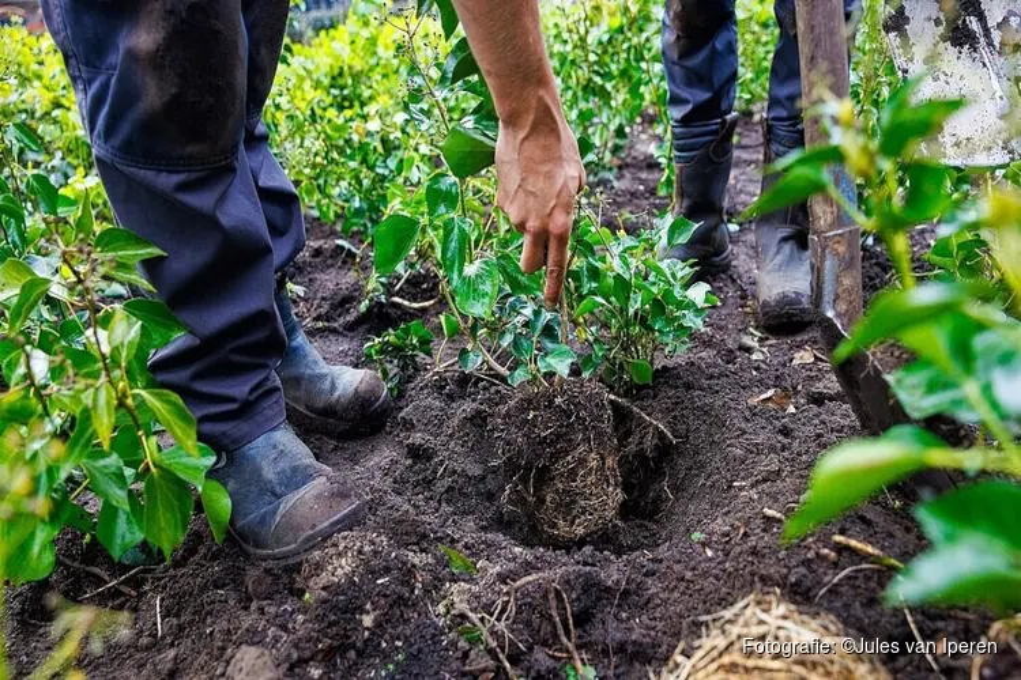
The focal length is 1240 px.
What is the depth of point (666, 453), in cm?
129.7
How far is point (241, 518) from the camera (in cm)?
117.2
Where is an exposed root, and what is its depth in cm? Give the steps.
Position in the image: (869, 552)
Endpoints: (832, 536), (903, 567)
Apparent size = sqrt((903 - 832)^2 + (567 - 536)^2) = 77 px
Actual size ≈ 5.8 cm
Depth = focal length * actual size / apparent size = 1240 * 5.8 / 77 = 93.4 cm
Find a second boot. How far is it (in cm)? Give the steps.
Position in the image: (783, 257)
Endpoints: (776, 140), (786, 327)
Apparent size = sqrt((786 - 776)^2 + (327 - 140)^2) = 187 px
Actual size ≈ 23.8 cm
Depth = focal length * actual size / apparent size = 1240 * 23.8 / 187 = 157.8 cm
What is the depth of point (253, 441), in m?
1.201
